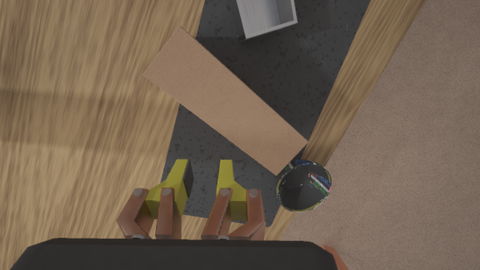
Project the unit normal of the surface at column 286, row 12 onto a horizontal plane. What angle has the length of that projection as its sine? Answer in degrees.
90
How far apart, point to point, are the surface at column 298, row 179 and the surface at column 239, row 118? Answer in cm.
24.7
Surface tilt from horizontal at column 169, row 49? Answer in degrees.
0
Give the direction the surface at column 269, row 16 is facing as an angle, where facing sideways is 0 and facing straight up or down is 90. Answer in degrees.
90
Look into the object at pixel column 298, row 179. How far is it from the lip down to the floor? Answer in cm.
4.9
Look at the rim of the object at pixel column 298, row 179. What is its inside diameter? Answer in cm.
10.0
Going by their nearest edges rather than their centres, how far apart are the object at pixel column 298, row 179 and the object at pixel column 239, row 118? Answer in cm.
5.6
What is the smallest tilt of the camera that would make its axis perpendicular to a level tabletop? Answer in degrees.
22
